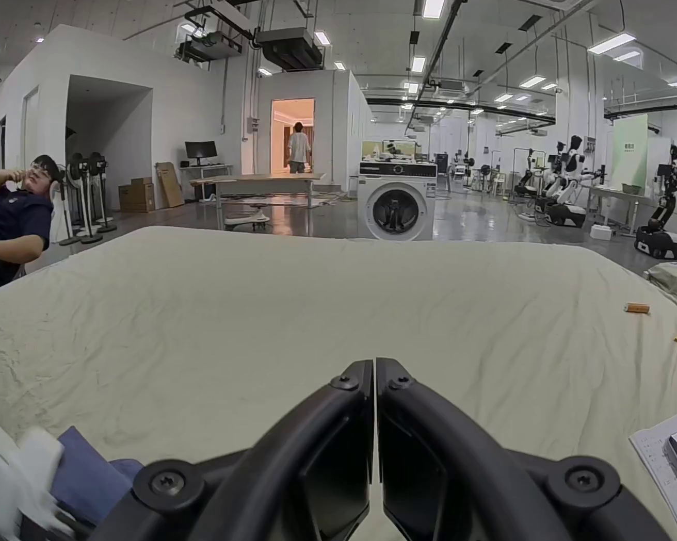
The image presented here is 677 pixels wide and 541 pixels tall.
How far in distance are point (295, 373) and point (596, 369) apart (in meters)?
0.482

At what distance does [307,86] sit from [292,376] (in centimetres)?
750.8

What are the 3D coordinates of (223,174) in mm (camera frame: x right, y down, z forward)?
(-2818, -2212, 6505)

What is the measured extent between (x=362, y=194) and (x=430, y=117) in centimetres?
677.5

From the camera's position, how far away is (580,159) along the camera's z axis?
11.038ft

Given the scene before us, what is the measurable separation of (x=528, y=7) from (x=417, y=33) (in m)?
3.544

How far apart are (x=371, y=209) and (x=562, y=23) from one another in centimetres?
617.4

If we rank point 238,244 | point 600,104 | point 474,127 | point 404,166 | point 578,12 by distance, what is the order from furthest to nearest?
point 474,127 > point 600,104 > point 578,12 > point 404,166 > point 238,244

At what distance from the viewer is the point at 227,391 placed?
0.380 metres

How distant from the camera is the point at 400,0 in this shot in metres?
5.227

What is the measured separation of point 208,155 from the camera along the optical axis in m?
5.676

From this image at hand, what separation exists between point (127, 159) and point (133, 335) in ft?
20.355

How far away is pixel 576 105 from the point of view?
14.758 feet

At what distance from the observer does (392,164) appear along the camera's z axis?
2.027 m

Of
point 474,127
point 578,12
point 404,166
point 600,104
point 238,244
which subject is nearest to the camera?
point 238,244

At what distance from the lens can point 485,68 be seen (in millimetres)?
6818

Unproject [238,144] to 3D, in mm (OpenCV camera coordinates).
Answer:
(-2451, -2876, 6280)

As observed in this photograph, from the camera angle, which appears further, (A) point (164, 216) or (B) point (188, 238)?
(A) point (164, 216)

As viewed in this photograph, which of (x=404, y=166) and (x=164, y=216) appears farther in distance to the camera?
(x=164, y=216)

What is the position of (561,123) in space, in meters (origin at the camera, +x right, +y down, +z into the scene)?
(5.310, -3.467, 4.996)

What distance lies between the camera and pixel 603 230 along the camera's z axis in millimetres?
3036

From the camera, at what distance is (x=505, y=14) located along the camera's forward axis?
4.730 meters

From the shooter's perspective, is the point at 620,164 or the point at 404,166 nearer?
the point at 404,166
